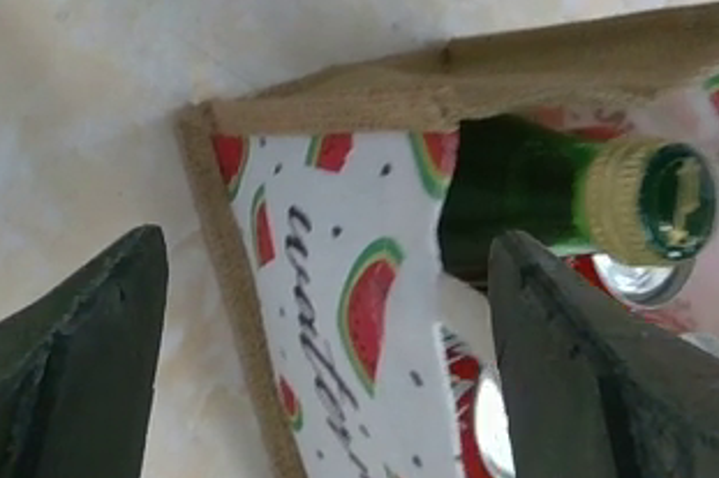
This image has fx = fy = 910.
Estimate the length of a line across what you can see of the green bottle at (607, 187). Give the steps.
Real size ~ 6.3 cm
Edge pixels: (444, 206), (710, 176)
Apparent size = sqrt((710 - 444)**2 + (206 - 176)**2) = 268 px
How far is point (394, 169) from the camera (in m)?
0.224
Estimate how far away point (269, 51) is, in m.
0.352
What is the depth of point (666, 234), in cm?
18.3
